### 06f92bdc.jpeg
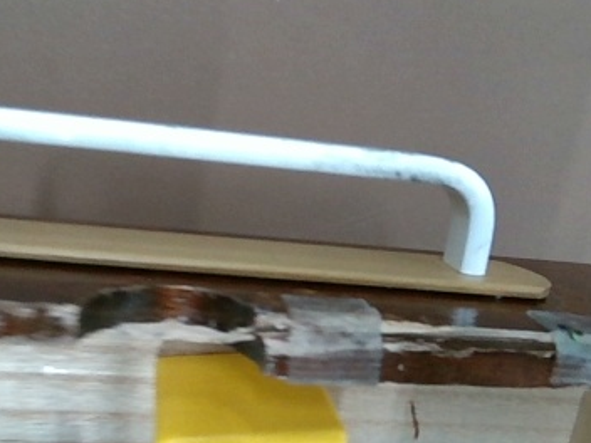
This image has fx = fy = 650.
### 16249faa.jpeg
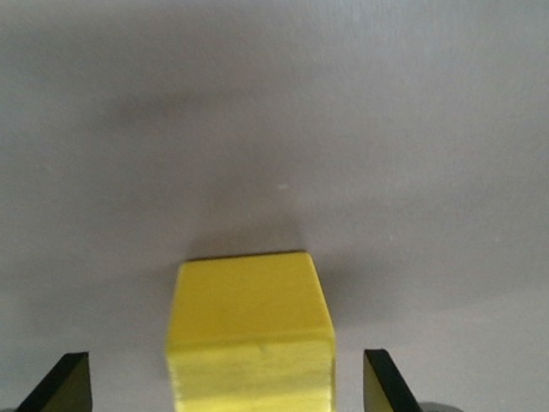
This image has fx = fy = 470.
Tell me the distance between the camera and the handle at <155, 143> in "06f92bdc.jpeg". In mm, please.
156 mm
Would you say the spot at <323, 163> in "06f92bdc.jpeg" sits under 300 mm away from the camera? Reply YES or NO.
YES
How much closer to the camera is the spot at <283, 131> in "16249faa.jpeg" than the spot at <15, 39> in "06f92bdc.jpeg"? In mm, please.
117 mm
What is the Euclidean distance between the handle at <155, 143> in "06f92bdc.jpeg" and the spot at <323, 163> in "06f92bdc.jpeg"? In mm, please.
42 mm
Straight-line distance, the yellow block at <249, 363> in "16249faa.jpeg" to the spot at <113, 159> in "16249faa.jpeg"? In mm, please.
81 mm
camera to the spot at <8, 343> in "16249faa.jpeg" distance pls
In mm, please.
182 mm
